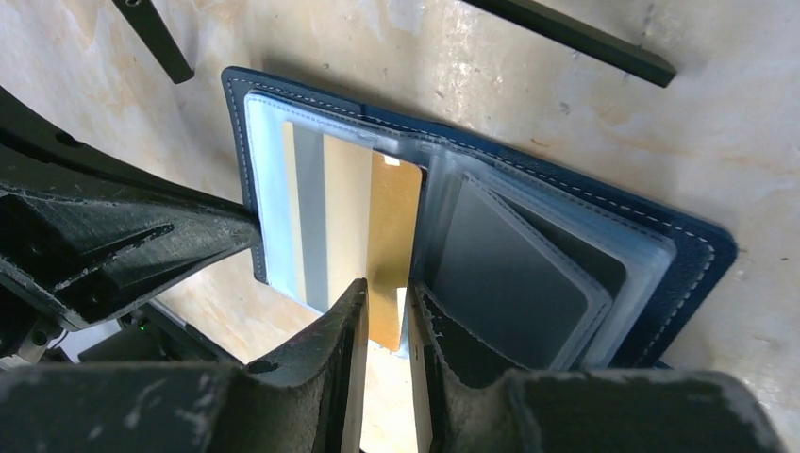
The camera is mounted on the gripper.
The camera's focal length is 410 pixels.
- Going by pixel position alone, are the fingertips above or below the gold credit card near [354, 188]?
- In the image, the fingertips are below the gold credit card near [354, 188].
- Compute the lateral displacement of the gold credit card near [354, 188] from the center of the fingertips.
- Just about 11 mm left.
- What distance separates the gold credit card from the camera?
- The depth is 134 mm.
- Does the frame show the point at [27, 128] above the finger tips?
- Yes.
